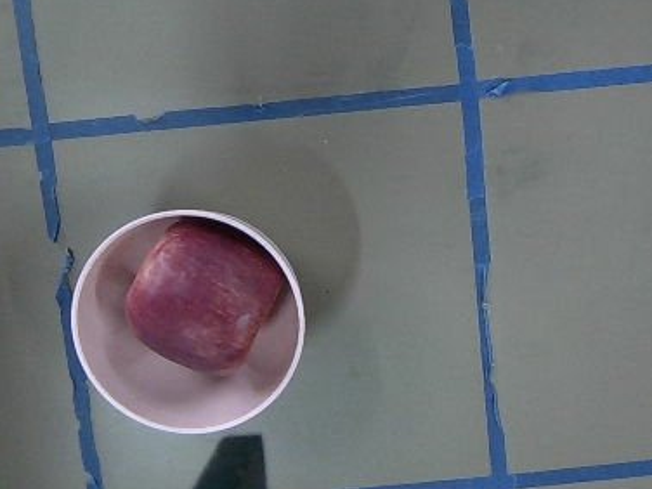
1. How far is the apple located at [205, 288] in front of your fingers, counting only the direction they point (inches)? Number only.
10.1
2. Camera view: the apple located at [205, 288] left or right of the gripper?
left
